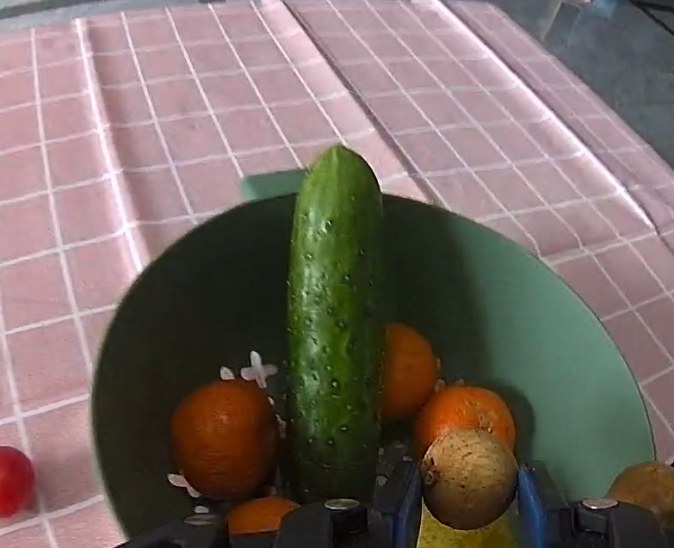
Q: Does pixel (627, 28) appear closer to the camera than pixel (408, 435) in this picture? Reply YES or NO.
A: NO
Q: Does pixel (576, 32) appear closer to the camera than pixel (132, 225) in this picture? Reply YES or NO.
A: NO
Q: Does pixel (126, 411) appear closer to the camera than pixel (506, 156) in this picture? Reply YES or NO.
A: YES
